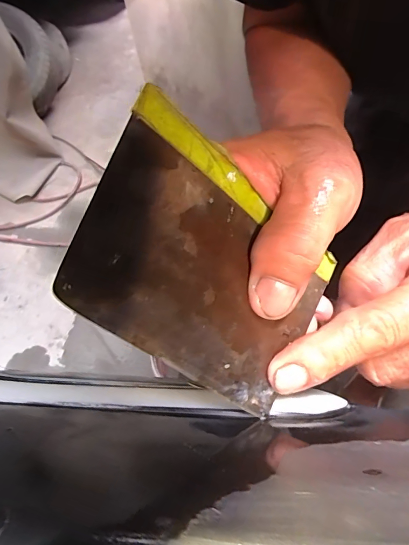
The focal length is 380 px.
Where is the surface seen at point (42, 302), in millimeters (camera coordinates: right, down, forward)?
(-514, 94, 1195)

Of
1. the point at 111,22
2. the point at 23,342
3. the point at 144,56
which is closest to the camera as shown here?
the point at 23,342

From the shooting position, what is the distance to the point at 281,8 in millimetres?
290

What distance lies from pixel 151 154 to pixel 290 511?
0.389 feet

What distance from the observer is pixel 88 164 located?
1.589 meters

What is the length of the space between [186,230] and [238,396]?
0.069 metres

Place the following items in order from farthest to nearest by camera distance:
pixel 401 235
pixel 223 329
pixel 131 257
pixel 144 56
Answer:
pixel 144 56 > pixel 401 235 > pixel 223 329 > pixel 131 257

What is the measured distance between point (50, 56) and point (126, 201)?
197.2 cm

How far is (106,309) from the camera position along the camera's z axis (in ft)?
0.411

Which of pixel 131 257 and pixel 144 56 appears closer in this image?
pixel 131 257

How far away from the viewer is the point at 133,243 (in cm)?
13.2

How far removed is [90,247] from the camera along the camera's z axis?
4.84 inches

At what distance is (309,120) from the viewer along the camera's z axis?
215 mm

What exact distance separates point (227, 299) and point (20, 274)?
1.307 m

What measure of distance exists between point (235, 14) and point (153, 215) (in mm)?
1251

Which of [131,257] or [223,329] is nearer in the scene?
[131,257]

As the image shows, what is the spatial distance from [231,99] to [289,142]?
3.964ft

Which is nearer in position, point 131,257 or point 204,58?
point 131,257

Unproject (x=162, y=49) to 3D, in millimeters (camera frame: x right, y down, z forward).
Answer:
(-158, -835, 1390)

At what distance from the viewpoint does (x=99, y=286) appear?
0.124 meters

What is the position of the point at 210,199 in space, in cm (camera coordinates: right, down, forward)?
(0.2, -3.0, 15.4)

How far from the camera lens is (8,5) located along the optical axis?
1.548 m

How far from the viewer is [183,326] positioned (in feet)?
0.463
